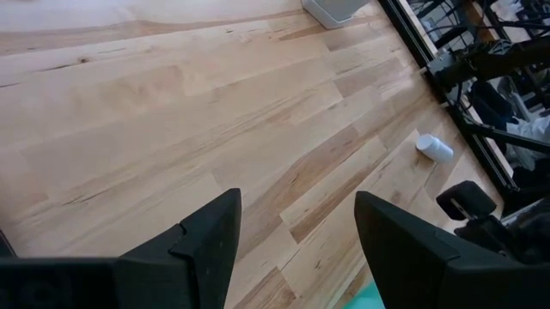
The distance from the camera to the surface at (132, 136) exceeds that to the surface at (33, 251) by 3 inches.
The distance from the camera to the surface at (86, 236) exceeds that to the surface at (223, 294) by 6 inches.
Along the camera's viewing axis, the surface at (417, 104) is 26 inches out.
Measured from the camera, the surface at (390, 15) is 29 inches away.
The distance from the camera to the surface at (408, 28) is 29 inches.
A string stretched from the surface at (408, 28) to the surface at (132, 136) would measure 30 inches.
